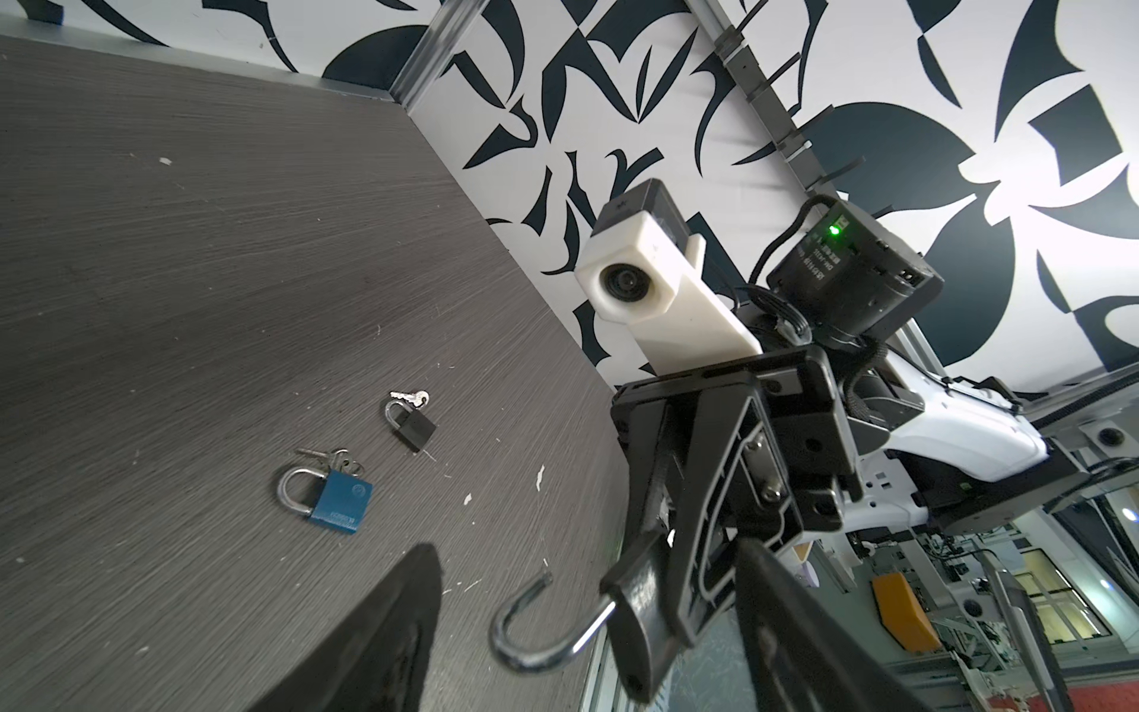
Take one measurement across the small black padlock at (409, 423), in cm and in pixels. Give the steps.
Actual size ≈ 5.2 cm
Edges: (387, 404), (427, 440)
Size in pixels = √((427 - 387)² + (440 - 404)²) = 54 px
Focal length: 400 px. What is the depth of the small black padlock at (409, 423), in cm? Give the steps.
Distance = focal length × actual size / size in pixels = 400 × 5.2 / 54 = 38.5 cm
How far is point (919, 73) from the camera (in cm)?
52.3
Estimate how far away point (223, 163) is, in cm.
38.1
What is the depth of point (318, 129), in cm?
50.0
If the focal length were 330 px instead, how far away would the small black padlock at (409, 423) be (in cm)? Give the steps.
Distance = focal length × actual size / size in pixels = 330 × 5.2 / 54 = 31.8 cm
